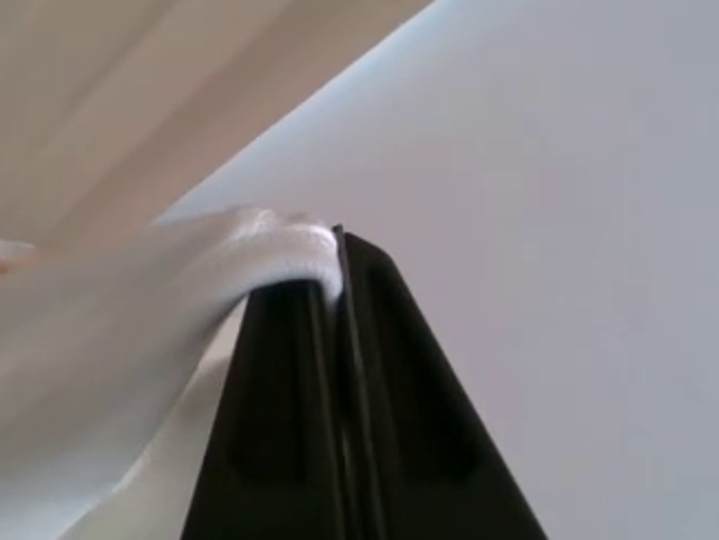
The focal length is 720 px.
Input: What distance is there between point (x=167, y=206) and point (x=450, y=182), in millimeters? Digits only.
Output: 437
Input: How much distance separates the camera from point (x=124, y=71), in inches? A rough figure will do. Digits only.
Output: 31
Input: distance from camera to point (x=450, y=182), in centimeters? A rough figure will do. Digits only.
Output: 75
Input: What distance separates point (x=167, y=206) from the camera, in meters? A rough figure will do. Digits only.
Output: 1.00
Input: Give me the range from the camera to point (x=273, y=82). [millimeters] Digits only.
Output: 856
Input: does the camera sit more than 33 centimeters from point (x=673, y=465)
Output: yes
